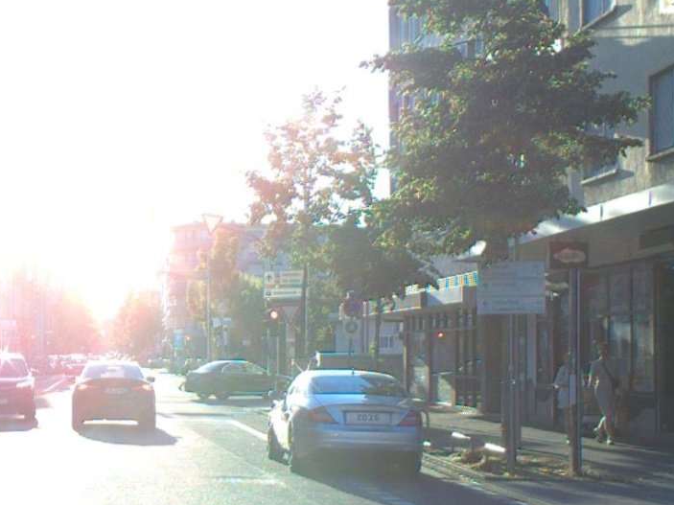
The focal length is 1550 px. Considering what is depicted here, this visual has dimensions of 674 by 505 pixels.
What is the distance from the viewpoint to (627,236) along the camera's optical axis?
3103 centimetres

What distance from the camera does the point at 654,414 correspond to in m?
29.3

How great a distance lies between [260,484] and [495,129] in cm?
713

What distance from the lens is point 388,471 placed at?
2194cm

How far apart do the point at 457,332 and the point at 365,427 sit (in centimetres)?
2462

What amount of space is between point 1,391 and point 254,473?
64.0 feet

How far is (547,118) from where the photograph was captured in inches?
918

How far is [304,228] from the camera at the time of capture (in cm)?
4506

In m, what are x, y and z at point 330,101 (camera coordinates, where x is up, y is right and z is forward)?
(4.20, -0.25, 45.73)

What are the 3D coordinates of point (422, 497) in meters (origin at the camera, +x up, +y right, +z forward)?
(-2.64, 0.96, 17.68)

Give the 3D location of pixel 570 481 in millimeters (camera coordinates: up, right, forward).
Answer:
(-2878, 3041, 20788)

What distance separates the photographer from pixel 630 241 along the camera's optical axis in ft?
102

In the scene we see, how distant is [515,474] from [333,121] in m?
25.1

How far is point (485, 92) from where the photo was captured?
76.3 ft

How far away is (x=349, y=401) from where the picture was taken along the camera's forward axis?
21.1 meters

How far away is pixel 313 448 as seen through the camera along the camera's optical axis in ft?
69.3

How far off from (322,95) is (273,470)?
84.2 ft
